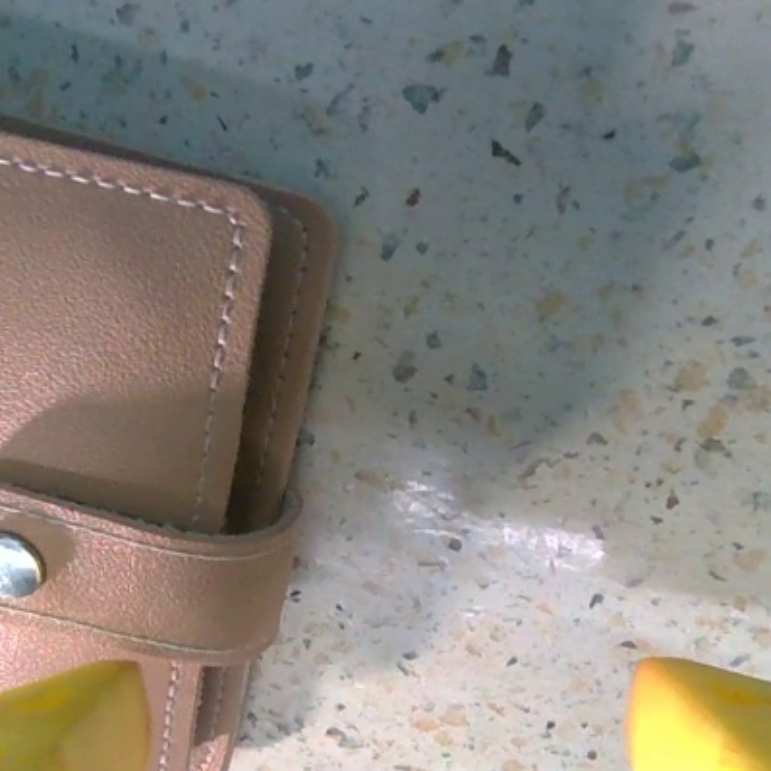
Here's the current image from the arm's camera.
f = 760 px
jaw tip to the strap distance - 0.030 m
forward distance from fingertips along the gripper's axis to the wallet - 0.017 m
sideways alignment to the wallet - Left 0.042 m
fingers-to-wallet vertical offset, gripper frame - Up 0.040 m
